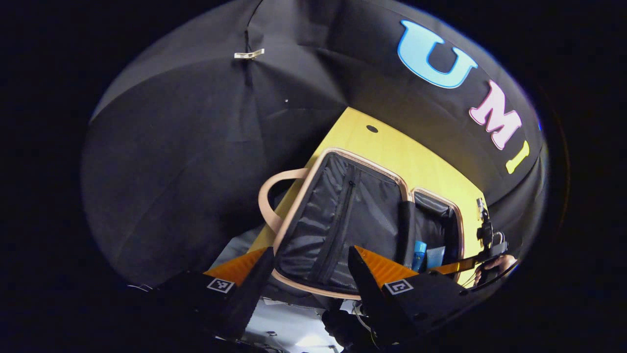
Which one is farther, camera-wise: the spot at (341, 210) or the spot at (229, 150)?

the spot at (229, 150)

What distance is the spot at (306, 106) from the camera at (cm)?

61.7 centimetres

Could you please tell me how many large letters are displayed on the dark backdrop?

There are three large letters on the backdrop.

Distance of the yellow wood-grain table at (392, 151) from the lens (cm)?

53.8 centimetres

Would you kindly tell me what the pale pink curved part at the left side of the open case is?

A carrying handle

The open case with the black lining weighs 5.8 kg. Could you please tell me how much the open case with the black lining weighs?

The open case weighs 5.8 kg.

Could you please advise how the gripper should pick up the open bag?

Close the bag first so nothing falls out, then lift it gently by its handle.

Depth estimate for the spot at (388, 177), please. [cm]

35.0 centimetres

